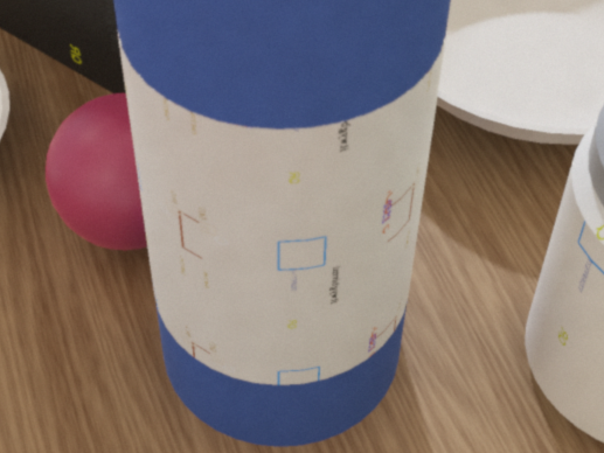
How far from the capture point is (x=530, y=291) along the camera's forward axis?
0.437 metres

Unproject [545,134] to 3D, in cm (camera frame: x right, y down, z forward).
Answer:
(9.5, -3.6, 44.4)

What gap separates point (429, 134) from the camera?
0.316 metres

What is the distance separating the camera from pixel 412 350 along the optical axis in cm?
41.8

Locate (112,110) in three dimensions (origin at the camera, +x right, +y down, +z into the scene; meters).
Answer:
(-0.070, -0.043, 0.412)

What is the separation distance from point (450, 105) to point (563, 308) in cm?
11.7

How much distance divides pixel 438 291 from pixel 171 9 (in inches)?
8.38

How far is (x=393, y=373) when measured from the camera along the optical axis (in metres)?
0.404

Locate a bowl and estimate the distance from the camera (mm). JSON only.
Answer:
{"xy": [570, 23], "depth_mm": 535}

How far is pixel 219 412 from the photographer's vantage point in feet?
1.261

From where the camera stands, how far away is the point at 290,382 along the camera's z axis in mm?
360

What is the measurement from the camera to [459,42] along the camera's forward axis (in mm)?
525

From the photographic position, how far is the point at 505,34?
53.0 cm
